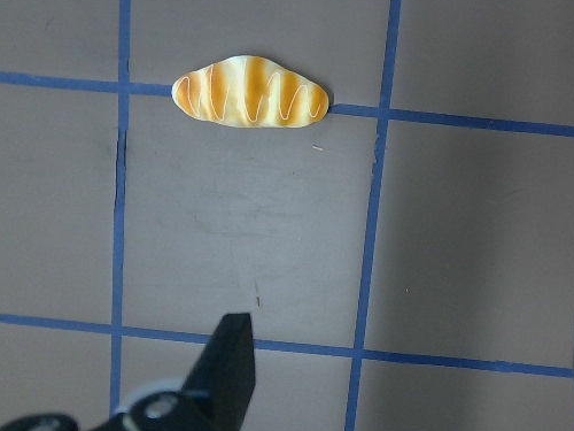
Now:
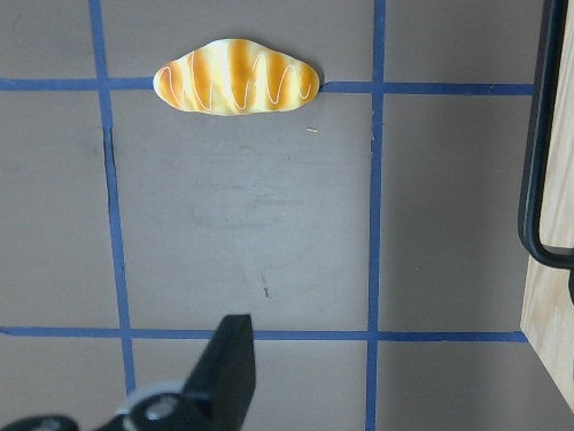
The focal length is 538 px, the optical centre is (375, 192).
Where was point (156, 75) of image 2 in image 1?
[175, 83]
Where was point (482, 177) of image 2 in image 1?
[476, 207]
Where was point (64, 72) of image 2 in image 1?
[88, 73]
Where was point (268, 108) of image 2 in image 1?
[278, 123]
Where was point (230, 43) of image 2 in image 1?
[248, 59]
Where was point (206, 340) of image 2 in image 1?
[194, 343]
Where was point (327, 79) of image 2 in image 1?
[336, 101]
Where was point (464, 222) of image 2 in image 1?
[455, 249]
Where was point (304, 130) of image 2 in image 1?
[310, 147]
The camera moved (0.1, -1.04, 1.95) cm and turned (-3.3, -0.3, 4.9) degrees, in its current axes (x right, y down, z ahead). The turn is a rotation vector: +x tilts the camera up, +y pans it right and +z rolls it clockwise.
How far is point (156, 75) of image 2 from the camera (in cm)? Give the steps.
Same point in image 1: (175, 83)
Lens distortion: small
With the camera's turn undone = (175, 83) rotated by (3.3, 0.3, -4.9) degrees = (166, 68)
Disparity in x = 166 - 156 = 10 px
Pixels from centre = 166 - 375 = -209 px
Depth = (focal length * move right - pixels from centre * move ahead) / disparity = (538 * 0.1 - (-209) * 1.95) / 10 = (53.8 - (-407.55)) / 10 = 461.35 / 10 = 46.1 cm
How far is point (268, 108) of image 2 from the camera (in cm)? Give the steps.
Same point in image 1: (278, 123)
Lens distortion: small
With the camera's turn undone = (278, 123) rotated by (3.3, 0.3, -4.9) degrees = (273, 100)
Disparity in y = 100 - 108 = -8 px, too small to triangulate
Estimated depth ~ 45.8 cm
